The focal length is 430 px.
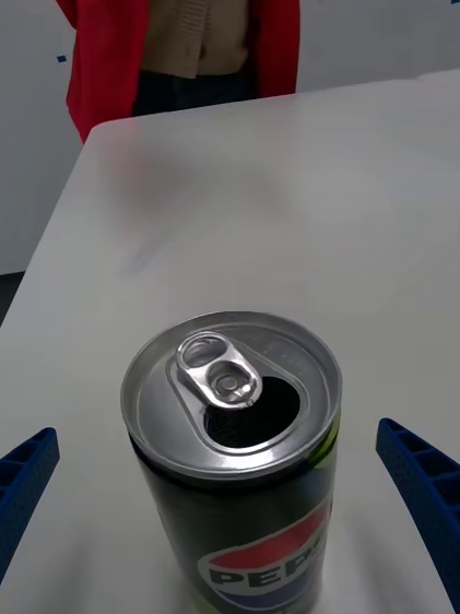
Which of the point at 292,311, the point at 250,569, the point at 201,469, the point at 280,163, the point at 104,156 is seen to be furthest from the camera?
the point at 104,156

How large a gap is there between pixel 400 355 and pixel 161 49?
0.804m

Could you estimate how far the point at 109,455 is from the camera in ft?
0.666

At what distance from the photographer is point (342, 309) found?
0.941 feet

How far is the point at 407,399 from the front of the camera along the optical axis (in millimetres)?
223

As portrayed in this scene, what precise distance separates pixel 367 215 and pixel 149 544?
326 millimetres

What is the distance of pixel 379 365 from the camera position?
0.801 ft

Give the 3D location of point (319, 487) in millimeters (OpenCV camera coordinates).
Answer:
(20, 41, 98)

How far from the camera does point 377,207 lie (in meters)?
0.405

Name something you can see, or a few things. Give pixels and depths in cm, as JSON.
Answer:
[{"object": "can", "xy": [236, 453], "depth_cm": 8.8}]

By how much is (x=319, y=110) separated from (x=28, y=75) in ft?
3.660

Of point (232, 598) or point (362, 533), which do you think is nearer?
point (232, 598)

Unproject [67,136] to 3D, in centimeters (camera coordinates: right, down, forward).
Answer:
(-55.8, -58.7, 145.5)

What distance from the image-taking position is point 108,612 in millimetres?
149

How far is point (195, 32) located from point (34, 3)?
0.774 meters

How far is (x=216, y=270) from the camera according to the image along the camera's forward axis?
337 mm

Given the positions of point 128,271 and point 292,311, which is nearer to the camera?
point 292,311

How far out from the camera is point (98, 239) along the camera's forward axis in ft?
1.271
